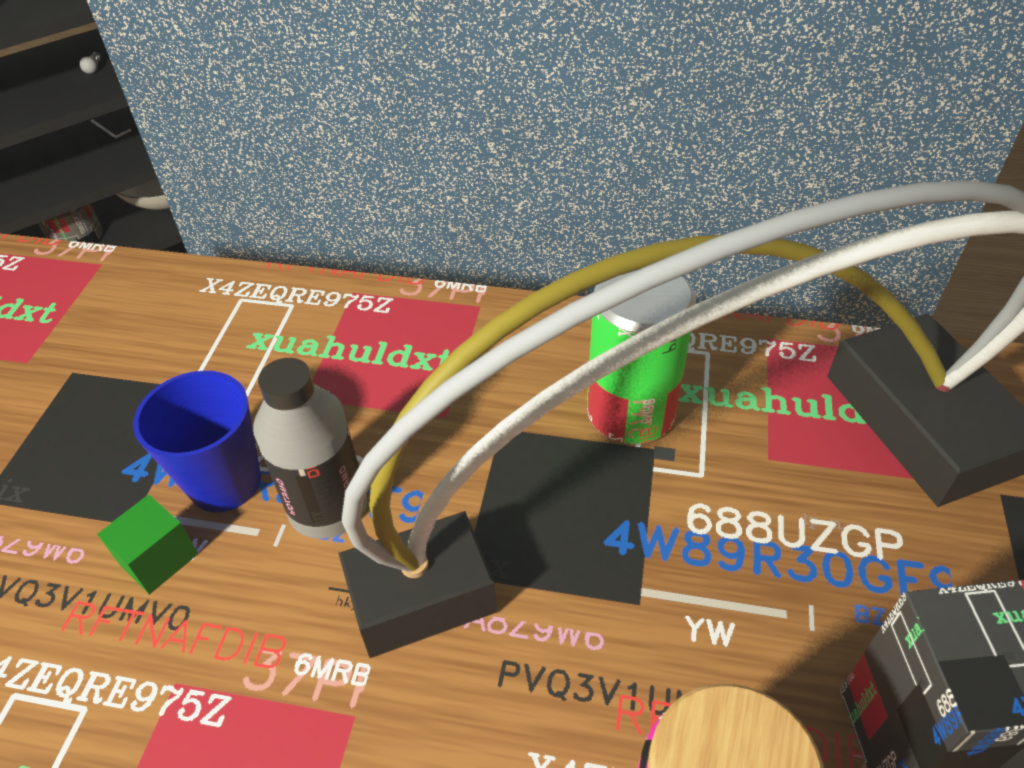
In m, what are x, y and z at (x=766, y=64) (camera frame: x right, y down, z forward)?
(0.245, -0.308, 0.827)

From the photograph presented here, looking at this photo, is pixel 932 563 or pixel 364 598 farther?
pixel 932 563

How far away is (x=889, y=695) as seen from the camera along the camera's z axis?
0.44 meters

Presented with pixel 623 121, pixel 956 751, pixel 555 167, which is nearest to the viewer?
pixel 956 751

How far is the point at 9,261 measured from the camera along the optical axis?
0.78m

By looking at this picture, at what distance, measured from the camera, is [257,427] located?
518mm

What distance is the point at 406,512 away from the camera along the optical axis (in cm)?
59.2

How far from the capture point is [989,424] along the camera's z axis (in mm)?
574

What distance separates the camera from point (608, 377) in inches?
22.80

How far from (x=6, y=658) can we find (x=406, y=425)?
1.140ft

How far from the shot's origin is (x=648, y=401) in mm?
585

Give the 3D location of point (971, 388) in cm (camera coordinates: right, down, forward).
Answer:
(31.9, 0.3, 59.5)

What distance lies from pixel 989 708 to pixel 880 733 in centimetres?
9.1

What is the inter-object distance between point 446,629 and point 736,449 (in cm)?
24.5

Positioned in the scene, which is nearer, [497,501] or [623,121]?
[497,501]

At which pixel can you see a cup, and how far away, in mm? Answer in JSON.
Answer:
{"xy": [197, 425], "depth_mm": 600}

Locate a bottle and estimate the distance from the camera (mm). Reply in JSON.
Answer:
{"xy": [305, 447], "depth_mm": 509}

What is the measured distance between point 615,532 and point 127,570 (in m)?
0.32

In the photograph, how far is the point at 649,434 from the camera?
24.17 inches
